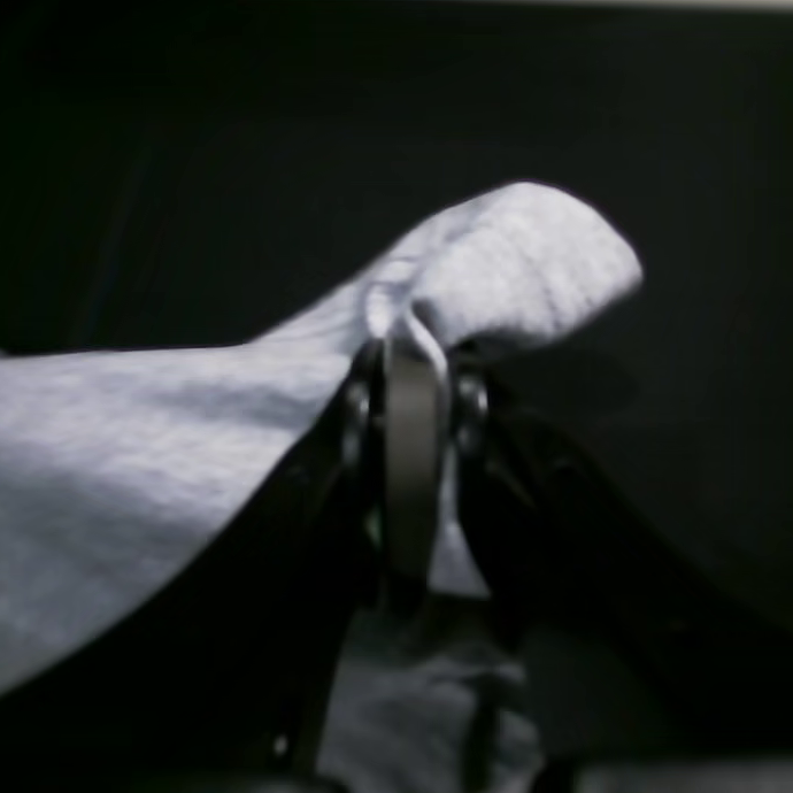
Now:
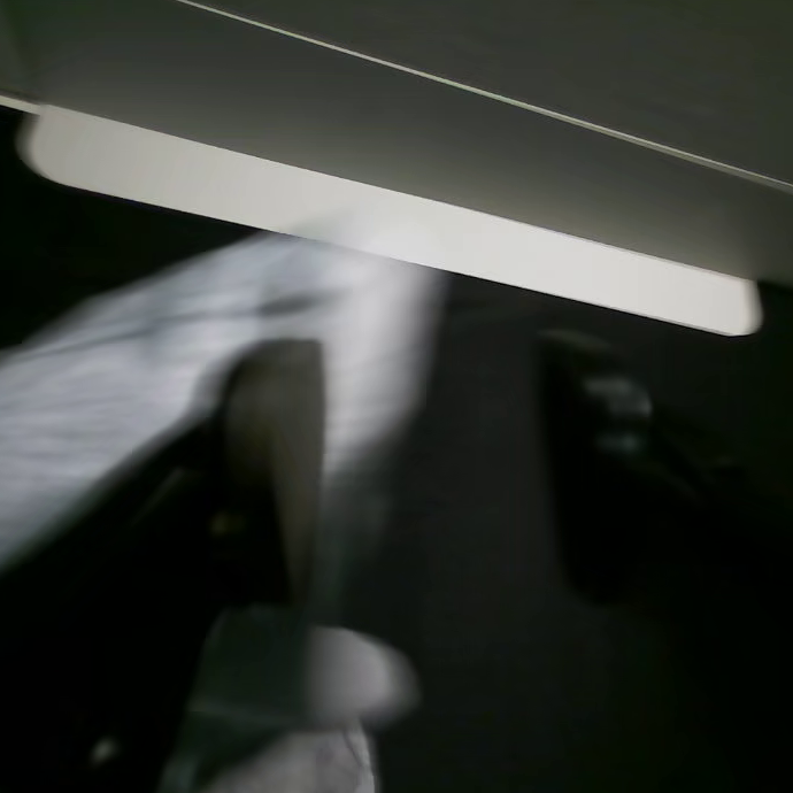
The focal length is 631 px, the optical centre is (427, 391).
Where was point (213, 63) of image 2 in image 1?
out of view
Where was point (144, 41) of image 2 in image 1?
out of view
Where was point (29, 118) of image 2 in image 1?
out of view
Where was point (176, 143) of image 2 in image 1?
out of view
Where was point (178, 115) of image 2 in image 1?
out of view
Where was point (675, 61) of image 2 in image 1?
out of view
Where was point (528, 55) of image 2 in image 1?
out of view
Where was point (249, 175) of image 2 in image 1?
out of view
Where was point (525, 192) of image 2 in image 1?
out of view
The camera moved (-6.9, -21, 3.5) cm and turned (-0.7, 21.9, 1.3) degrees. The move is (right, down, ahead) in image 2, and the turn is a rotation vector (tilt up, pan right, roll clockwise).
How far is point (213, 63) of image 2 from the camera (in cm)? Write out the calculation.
In image 1: out of view, so can't triangulate
Estimated depth ~ 37.6 cm
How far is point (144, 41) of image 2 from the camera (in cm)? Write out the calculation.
In image 1: out of view, so can't triangulate
Estimated depth ~ 36.4 cm
